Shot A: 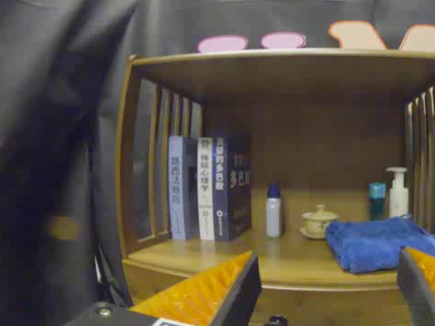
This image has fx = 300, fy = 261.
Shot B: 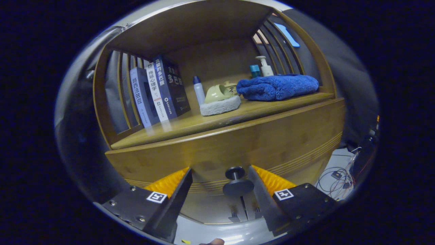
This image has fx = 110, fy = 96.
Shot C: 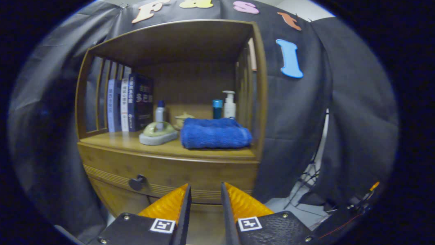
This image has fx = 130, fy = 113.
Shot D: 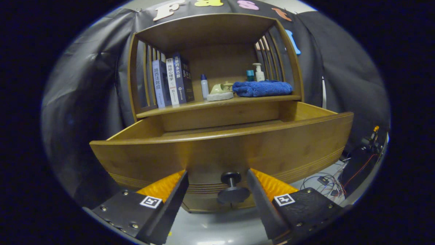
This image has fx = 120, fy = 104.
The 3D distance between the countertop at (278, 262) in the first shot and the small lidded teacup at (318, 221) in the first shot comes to 16.4 centimeters.
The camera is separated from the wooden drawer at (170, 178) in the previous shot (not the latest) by 25.8 centimeters.
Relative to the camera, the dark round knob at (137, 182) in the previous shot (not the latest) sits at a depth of 23.3 centimeters.
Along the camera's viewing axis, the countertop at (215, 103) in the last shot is 31.6 centimeters out.
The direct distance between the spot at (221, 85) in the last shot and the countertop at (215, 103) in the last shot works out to 11.1 centimeters.
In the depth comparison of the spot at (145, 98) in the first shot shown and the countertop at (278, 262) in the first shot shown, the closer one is the countertop at (278, 262) in the first shot shown.
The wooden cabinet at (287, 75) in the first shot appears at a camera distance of 50.7 centimeters.
